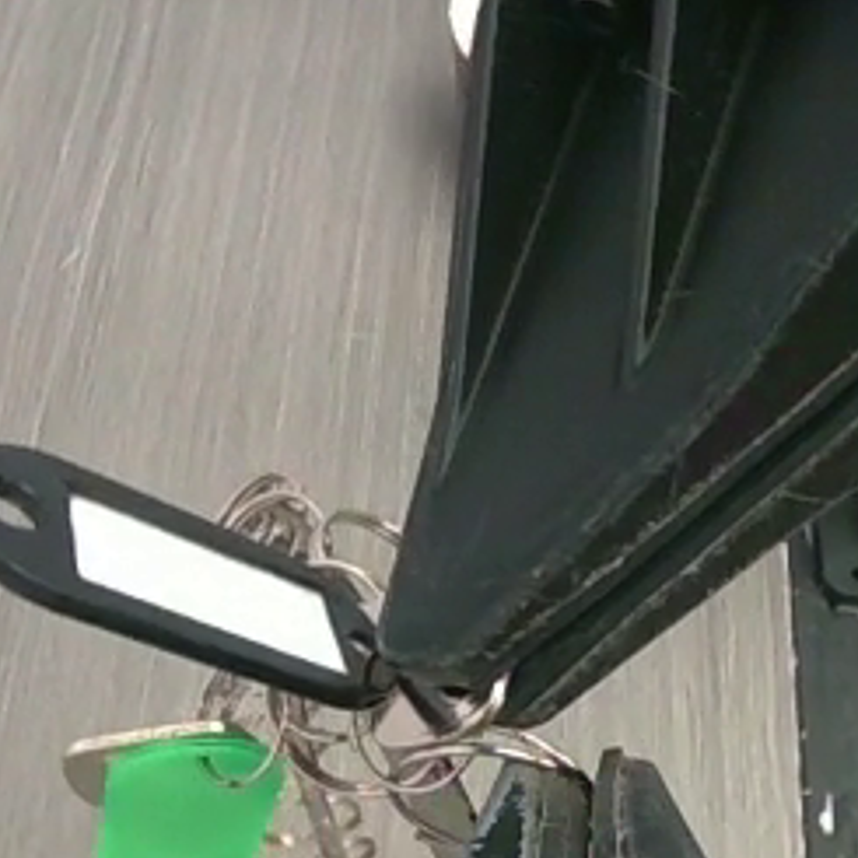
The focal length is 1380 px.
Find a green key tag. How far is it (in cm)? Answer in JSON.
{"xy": [194, 800], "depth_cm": 16.9}
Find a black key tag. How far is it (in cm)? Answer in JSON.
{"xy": [68, 537], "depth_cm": 12.1}
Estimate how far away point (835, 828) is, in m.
0.493
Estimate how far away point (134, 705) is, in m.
0.454
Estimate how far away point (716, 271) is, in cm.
12.7
